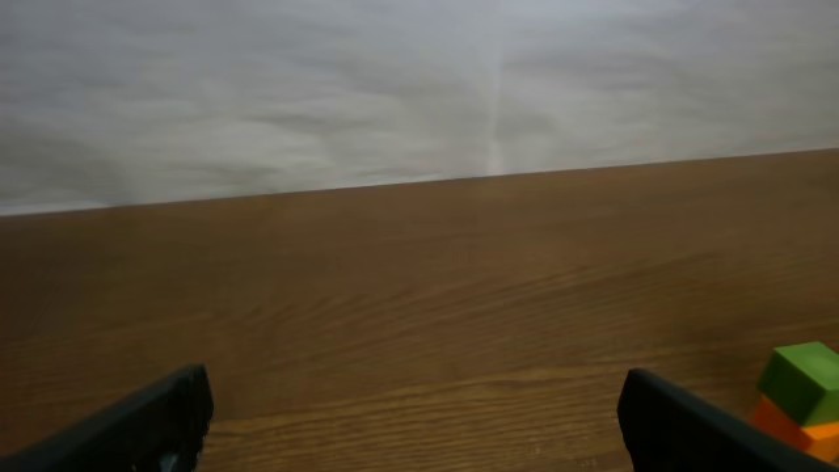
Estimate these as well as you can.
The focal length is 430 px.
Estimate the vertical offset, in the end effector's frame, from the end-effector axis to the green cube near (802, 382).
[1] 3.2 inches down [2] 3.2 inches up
[1] 3.2 inches down
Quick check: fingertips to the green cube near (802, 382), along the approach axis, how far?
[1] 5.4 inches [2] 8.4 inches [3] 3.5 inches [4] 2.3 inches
[3] 3.5 inches
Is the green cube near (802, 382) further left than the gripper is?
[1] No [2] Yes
[1] No
